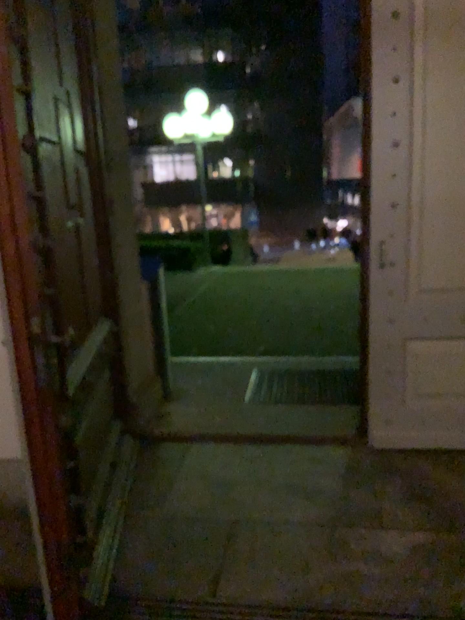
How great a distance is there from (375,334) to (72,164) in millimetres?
1790

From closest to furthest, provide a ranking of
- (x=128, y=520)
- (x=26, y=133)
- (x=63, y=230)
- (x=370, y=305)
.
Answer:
1. (x=26, y=133)
2. (x=63, y=230)
3. (x=128, y=520)
4. (x=370, y=305)

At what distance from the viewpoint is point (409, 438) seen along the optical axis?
117 inches

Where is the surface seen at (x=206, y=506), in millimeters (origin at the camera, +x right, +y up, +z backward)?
(-124, -979, -2535)

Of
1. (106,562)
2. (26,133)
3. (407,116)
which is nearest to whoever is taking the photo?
(26,133)

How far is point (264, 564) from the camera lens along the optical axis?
2.12 metres

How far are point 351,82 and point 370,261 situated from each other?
94cm

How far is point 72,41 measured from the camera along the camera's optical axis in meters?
2.44

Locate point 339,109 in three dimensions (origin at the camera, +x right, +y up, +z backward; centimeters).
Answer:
(57, 104, -281)

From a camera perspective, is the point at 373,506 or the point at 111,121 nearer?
the point at 373,506

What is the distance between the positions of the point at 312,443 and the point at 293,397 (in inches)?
26.8

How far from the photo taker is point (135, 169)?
11.5ft

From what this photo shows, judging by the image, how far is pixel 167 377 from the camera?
434cm

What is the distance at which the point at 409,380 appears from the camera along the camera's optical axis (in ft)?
9.64

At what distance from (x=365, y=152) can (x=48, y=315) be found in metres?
1.84

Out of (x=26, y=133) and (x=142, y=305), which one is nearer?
(x=26, y=133)

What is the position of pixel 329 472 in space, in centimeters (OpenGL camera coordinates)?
(51, -89, -276)

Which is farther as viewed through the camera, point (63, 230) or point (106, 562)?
point (106, 562)

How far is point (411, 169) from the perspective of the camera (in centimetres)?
268

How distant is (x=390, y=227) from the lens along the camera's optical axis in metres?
2.77

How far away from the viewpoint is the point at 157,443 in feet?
10.4

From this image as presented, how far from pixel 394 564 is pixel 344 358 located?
2.48 meters

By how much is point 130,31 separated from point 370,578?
323 cm
